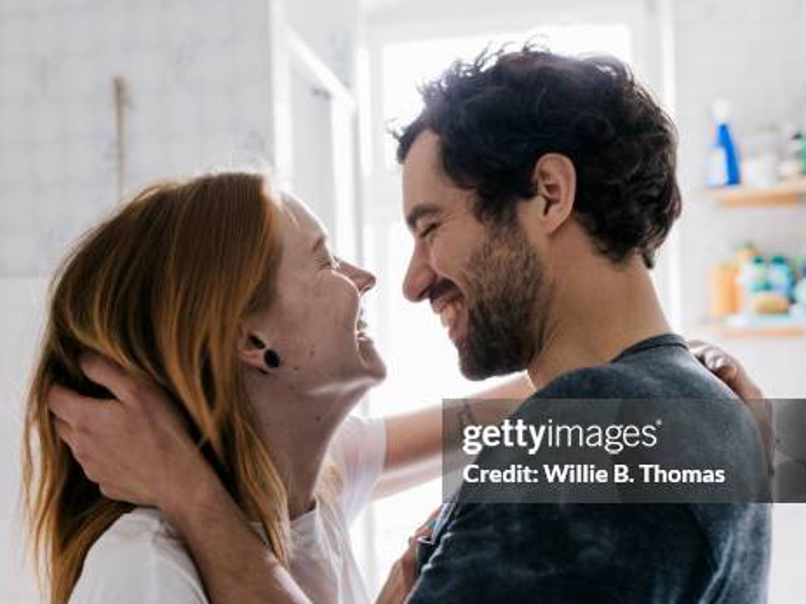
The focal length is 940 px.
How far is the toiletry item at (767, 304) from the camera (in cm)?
270.7
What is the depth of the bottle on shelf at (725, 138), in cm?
280.7
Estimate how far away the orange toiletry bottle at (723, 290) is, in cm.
284.2
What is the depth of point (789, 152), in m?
2.699
